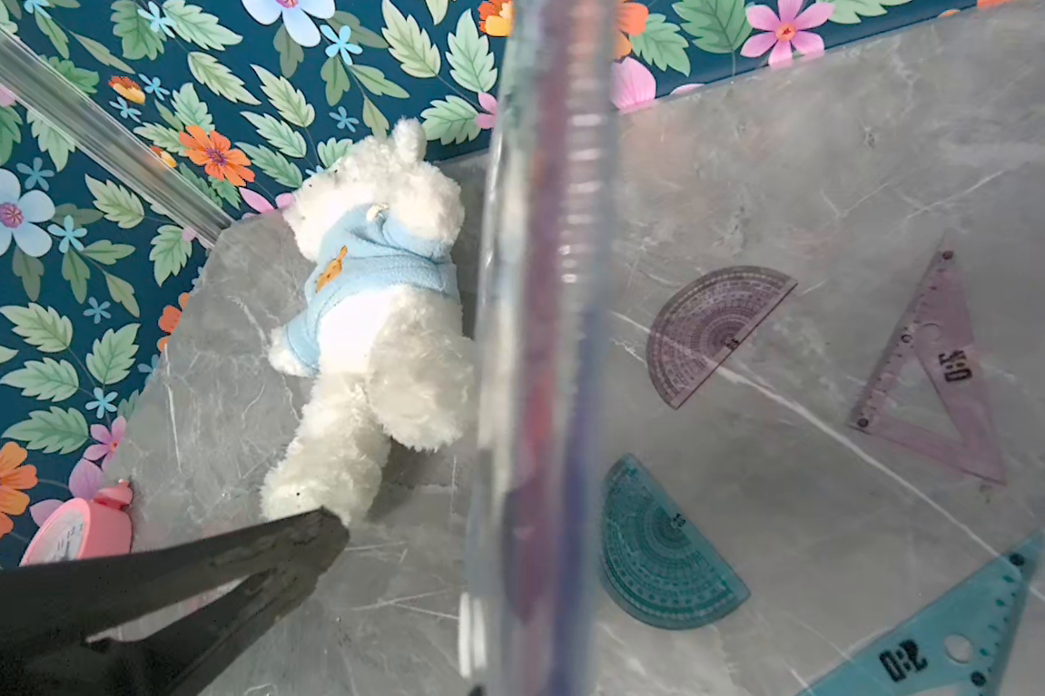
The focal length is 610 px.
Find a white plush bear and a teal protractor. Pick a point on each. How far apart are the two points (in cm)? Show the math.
White plush bear: at (402, 383), depth ≈ 32.0 cm
Teal protractor: at (669, 576), depth ≈ 32.0 cm
Gap in the image plane ≈ 16.9 cm
Depth gap = 32.0 - 32.0 = 0.0 cm
Total distance = √(gap in the image plane² + depth gap²) = √(16.9² + 0.0²) = 16.9 cm
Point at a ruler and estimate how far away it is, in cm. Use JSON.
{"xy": [911, 663], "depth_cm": 25.5}
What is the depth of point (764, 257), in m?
0.377
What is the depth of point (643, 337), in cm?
39.7
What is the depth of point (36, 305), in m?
0.685
